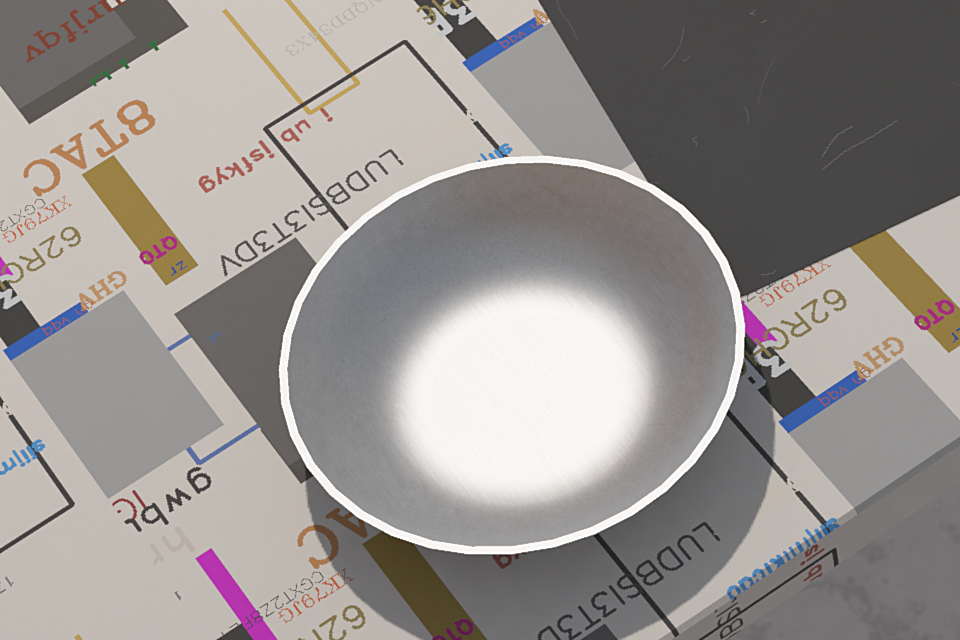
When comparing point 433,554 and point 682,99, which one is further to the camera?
point 682,99

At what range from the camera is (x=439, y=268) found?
129.6 cm

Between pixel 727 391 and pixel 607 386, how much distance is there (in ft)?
0.211

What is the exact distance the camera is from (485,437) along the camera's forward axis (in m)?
1.261

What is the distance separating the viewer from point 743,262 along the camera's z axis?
1.289m

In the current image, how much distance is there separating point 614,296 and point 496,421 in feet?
0.223

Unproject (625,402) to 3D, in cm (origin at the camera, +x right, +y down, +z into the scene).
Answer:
(5.5, 3.1, 126.0)

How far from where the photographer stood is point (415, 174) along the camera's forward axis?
133.9cm

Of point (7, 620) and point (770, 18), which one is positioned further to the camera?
point (770, 18)

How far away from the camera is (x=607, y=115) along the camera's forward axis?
1.339 metres

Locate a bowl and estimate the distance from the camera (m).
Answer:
(512, 355), 1.279 m

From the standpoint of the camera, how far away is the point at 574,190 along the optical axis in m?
1.287

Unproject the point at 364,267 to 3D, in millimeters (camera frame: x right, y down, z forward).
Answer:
(-44, -20, 1287)

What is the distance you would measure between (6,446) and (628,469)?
24.6cm

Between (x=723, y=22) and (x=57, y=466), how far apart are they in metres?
0.321

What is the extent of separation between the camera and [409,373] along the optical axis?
128.3 centimetres

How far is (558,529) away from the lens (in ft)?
3.999

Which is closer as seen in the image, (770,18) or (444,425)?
(444,425)
